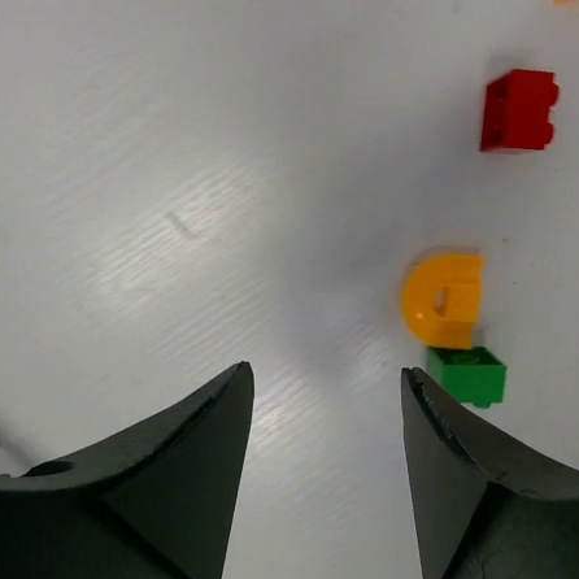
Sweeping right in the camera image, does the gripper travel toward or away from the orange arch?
toward
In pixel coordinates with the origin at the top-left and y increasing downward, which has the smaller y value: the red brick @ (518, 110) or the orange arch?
the red brick
